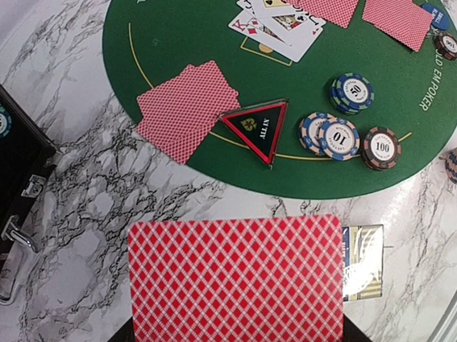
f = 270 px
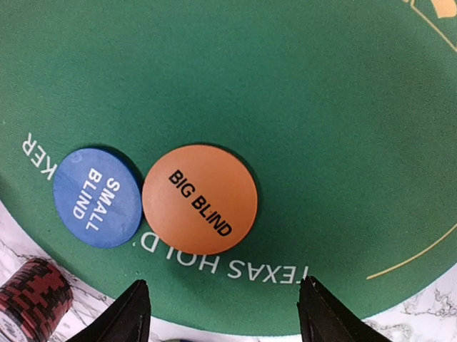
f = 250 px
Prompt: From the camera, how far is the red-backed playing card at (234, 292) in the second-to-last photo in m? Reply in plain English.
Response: It's about 0.069 m away.

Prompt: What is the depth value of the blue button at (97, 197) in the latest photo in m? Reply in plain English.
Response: Depth: 0.101 m.

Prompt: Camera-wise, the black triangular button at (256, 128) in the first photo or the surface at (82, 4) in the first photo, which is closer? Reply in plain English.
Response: That would be the black triangular button at (256, 128) in the first photo.

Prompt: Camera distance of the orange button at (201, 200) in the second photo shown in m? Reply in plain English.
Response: Around 0.101 m.

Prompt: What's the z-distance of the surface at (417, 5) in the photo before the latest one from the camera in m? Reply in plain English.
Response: Its depth is about 0.270 m.

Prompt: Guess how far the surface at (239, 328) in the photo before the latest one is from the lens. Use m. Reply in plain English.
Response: That's 0.067 m.

